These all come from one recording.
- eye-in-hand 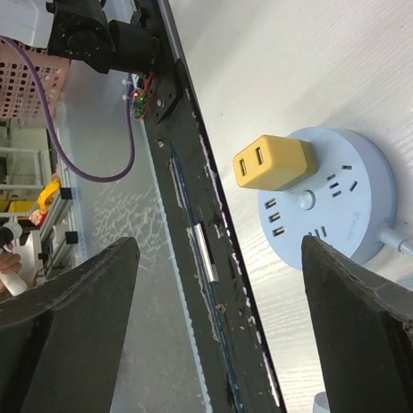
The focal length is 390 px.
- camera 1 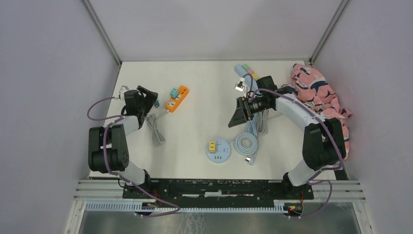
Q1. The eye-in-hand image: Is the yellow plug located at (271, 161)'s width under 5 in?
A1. Yes.

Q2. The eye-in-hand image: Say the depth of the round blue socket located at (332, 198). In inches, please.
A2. 10.5 in.

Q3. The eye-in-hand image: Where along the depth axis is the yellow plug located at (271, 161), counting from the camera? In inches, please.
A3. 9.9 in.

